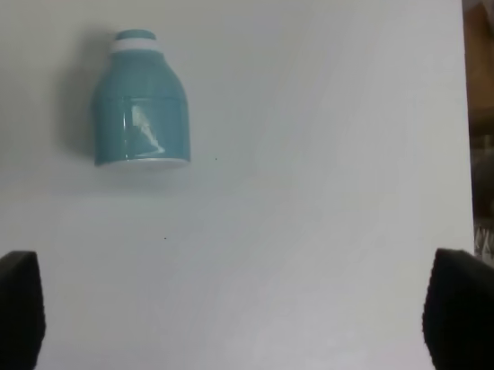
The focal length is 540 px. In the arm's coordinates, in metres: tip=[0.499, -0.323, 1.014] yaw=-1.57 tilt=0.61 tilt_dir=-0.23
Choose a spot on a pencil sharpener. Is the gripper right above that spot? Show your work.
Pencil sharpener: at (141, 103)
Spot straight below the gripper: (166, 277)
Error right in the picture ≈ -0.022 m
Error up in the picture ≈ 0.101 m
Picture right, in the arm's axes = (cos(yaw), sin(yaw)) = (cos(-1.57), sin(-1.57)) = (0.001, -1.000)
Picture up, in the arm's axes = (-sin(yaw), cos(yaw)) = (1.000, 0.001)
Move = error right * picture right + error up * picture up = -0.022 * (0.001, -1.000) + 0.101 * (1.000, 0.001) = (0.101, 0.022) m
Target = tip + move = (0.499, -0.323) + (0.101, 0.022) = (0.600, -0.301) m
Length of the move = sqrt(0.101^2 + 0.022^2) = 0.103 m
Lined up (within 0.02 m)? 0.103 >= 0.02, so no
